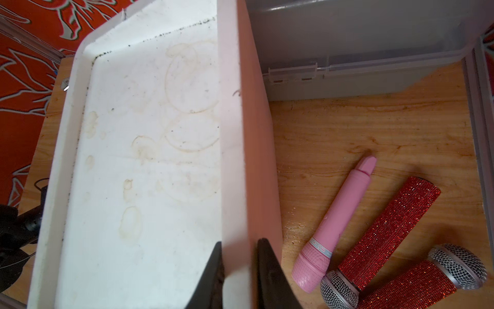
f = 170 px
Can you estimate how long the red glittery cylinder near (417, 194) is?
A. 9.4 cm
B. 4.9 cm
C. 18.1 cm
C
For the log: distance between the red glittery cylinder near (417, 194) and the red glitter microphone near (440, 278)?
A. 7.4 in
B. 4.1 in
B
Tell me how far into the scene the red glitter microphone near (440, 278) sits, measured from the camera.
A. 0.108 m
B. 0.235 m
B
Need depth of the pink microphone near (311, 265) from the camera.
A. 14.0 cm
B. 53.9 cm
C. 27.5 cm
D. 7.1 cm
C
